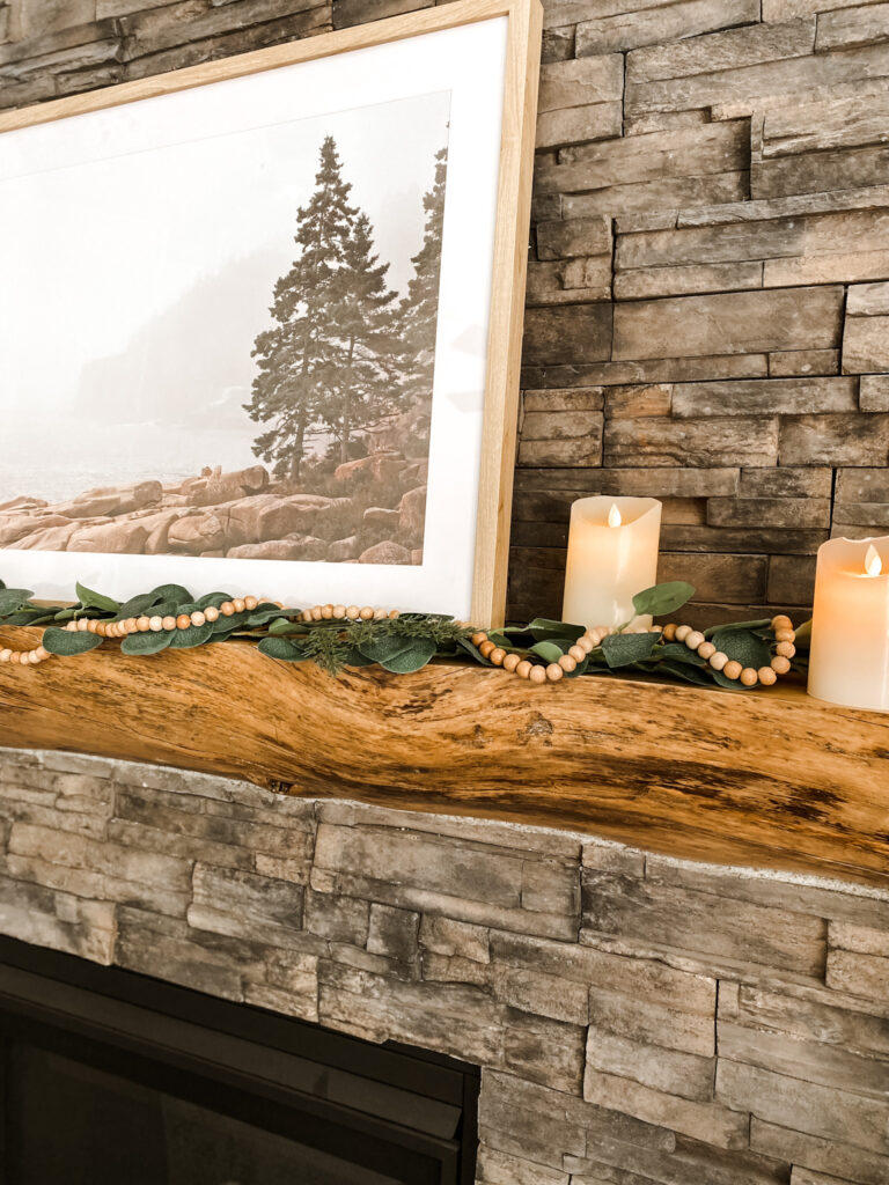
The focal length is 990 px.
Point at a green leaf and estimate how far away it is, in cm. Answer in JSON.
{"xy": [399, 653], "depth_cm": 78.2}
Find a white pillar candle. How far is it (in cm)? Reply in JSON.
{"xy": [610, 559], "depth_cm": 80.7}
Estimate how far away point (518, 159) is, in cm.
87.7
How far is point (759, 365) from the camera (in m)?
0.877
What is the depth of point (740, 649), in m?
0.747
